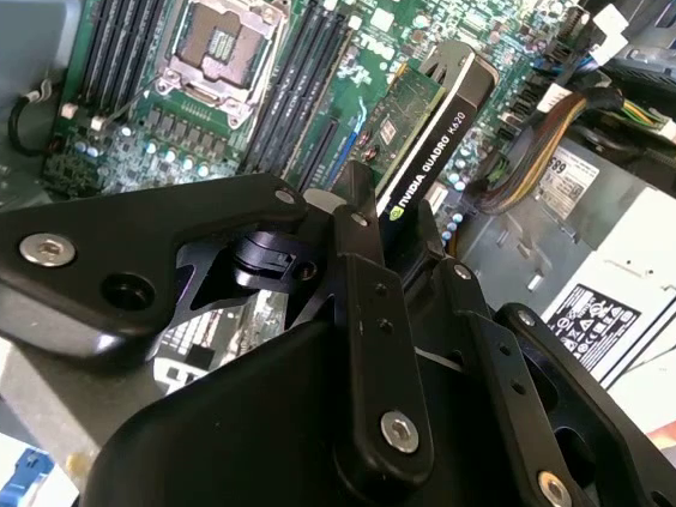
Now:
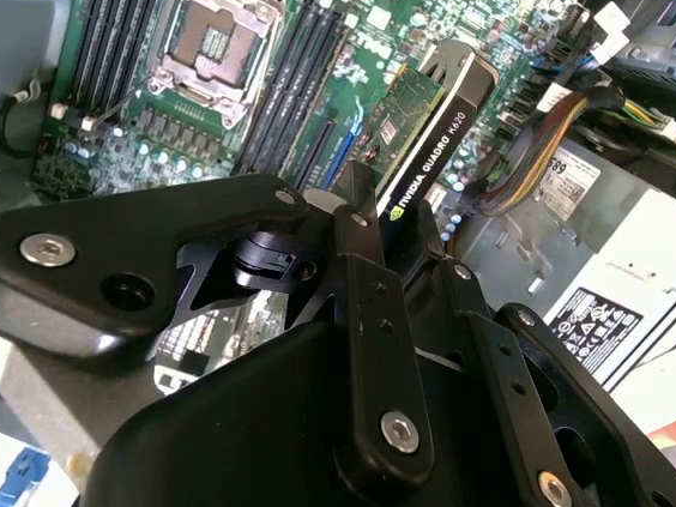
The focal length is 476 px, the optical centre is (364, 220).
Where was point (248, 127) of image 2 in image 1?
[254, 127]
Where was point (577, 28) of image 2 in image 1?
[577, 29]
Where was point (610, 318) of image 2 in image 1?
[609, 314]
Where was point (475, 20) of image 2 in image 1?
[476, 22]
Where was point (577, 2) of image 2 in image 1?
[577, 5]
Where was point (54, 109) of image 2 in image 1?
[64, 109]
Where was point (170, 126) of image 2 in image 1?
[177, 126]
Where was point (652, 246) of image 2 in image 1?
[650, 243]
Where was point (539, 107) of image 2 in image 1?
[540, 107]
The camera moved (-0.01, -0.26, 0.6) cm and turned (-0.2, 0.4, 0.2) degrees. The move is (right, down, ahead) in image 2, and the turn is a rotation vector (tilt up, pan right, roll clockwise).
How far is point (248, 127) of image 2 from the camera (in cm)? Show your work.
Same point in image 1: (254, 127)
Lens distortion: small
With the camera's turn undone = (254, 127) rotated by (0.2, -0.4, -0.2) degrees = (250, 126)
Shift in x = 250 - 248 = 2 px, too small to triangulate
Depth ~ 35.5 cm
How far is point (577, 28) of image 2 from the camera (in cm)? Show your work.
Same point in image 1: (577, 29)
Lens distortion: small
With the camera's turn undone = (577, 29) rotated by (0.2, -0.4, -0.2) degrees = (573, 27)
Shift in x = 573 - 577 = -4 px, too small to triangulate
Depth ~ 34.3 cm
